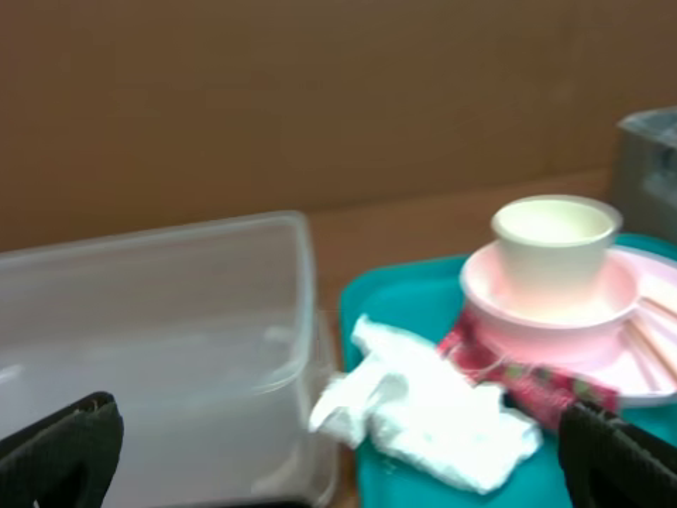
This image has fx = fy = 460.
In the frame, is the crumpled white tissue near [433, 414] to the right or to the left of the white cup near [556, 240]? Left
Which horizontal direction, as seen in the wrist camera image, should the red wrapper near [528, 384] be moved so it's aligned with the gripper? Left
which way does the crumpled white tissue near [433, 414] move in the image to get to the white cup near [556, 240], up or down? Up
Does forward motion of 20cm put the gripper's fingertips on the near side of the point level with the red wrapper near [528, 384]? Nope
Relative to where the white cup near [556, 240] is in the frame, is the red wrapper near [528, 384] up or down? Down
